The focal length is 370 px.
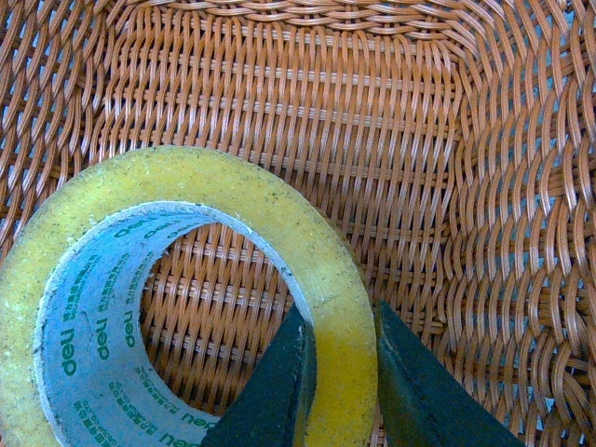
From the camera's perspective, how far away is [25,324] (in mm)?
93

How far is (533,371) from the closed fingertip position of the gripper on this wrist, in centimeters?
7.3

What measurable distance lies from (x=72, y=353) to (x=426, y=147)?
0.510ft

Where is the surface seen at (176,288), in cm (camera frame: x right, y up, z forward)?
(-5.1, -2.5, 15.6)

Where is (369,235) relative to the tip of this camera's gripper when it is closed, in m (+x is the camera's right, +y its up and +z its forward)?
(0.023, 0.019, 0.059)

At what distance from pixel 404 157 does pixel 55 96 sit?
0.508 ft

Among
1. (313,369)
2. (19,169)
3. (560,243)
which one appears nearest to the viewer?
(313,369)

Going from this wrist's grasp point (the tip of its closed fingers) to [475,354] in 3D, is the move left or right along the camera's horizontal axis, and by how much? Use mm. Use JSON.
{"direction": "right", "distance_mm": 58}

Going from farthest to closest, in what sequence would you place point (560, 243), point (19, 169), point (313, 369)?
point (19, 169) → point (560, 243) → point (313, 369)

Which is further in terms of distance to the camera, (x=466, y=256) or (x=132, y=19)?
(x=132, y=19)

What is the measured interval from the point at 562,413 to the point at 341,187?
110 millimetres

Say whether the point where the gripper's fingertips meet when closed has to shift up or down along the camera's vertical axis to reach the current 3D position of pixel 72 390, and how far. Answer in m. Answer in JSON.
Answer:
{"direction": "down", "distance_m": 0.022}

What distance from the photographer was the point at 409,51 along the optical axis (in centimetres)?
17.7

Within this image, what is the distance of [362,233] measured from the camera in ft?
0.53

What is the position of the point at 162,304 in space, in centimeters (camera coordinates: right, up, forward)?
(-5.7, -3.2, 15.5)

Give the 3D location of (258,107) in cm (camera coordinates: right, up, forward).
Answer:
(-1.9, 5.6, 17.3)

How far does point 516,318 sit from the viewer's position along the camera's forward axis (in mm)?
126

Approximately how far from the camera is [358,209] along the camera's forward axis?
0.16 meters

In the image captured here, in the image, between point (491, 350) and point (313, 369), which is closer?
point (313, 369)

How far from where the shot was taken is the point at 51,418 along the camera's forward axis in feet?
0.30

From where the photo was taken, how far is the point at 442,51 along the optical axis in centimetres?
17.7

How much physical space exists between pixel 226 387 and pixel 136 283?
55 mm

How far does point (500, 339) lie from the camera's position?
0.13 m

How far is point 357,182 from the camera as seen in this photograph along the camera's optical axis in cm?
16.5

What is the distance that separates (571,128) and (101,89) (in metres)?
0.19

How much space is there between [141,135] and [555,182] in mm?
169

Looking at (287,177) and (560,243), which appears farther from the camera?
(287,177)
